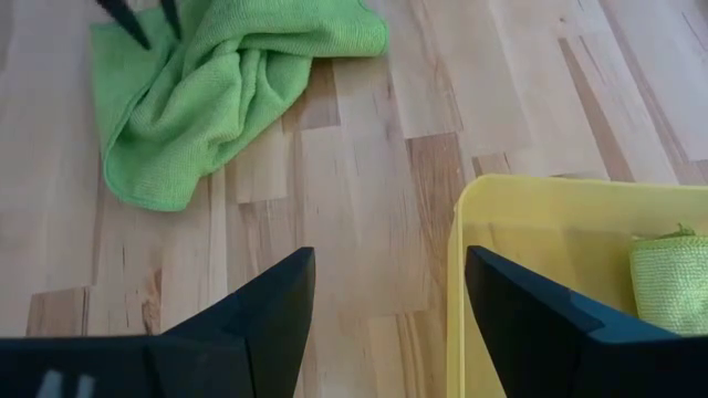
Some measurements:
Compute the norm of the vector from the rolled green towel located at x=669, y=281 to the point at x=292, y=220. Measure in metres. roughly 0.217 m
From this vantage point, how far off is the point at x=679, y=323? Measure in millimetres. It's 181 mm away.
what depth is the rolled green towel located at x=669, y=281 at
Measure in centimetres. It's roughly 18.7 cm from the lens.
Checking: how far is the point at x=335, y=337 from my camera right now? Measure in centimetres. It's 21.6 cm away.
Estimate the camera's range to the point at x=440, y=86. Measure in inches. About 10.6 in.
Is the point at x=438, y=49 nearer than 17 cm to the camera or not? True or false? False.
